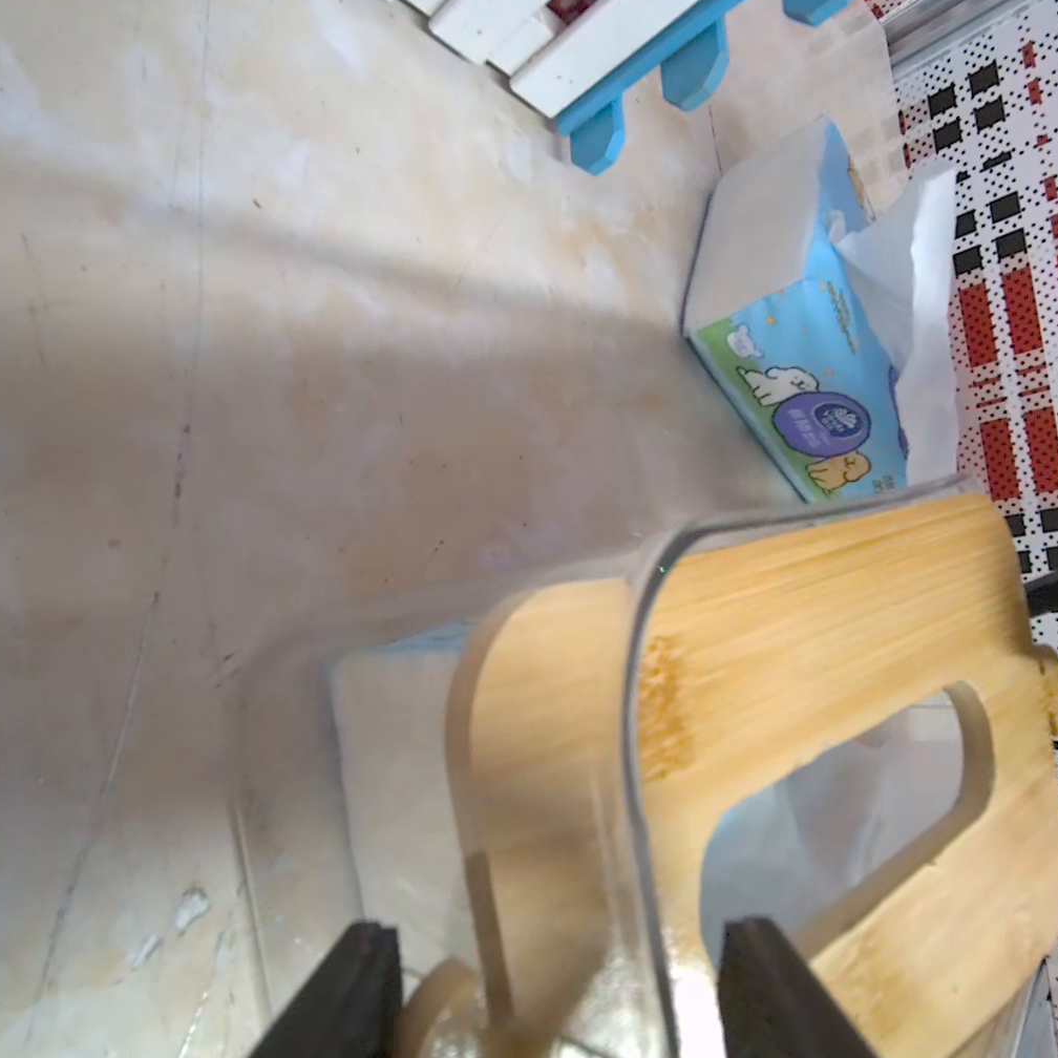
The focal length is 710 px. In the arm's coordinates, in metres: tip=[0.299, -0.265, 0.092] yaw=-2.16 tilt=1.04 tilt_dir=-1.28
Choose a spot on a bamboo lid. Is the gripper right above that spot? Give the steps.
Bamboo lid: pixel (825, 617)
Where the gripper would land: (556, 964)
Offset right in the image ≈ 0.048 m
Offset up in the image ≈ 0.048 m
Image right, in the arm's axes = (cos(yaw), sin(yaw)) = (cos(-2.16), sin(-2.16)) = (-0.556, -0.831)
Image up, in the arm's axes = (-sin(yaw), cos(yaw)) = (0.831, -0.556)
Move = offset right · image right + offset up · image up = 0.048 · (-0.556, -0.831) + 0.048 · (0.831, -0.556) = (0.013, -0.067) m
New position = tip + move = (0.299, -0.265) + (0.013, -0.067) = (0.312, -0.332) m
Length of the move = √(0.013² + (-0.067)²) = 0.068 m
Lined up (within 0.02 m)? 0.068 ≥ 0.02, so no
